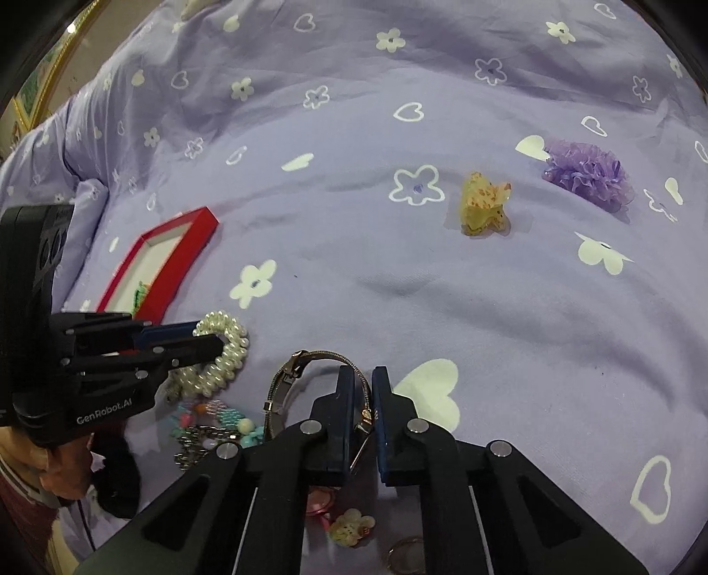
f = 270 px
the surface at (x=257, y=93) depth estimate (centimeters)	31.7
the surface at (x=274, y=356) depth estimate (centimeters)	15.5
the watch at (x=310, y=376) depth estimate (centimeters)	14.2
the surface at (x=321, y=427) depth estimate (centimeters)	7.9
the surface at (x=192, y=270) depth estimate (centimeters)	24.2
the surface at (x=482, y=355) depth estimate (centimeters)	11.9
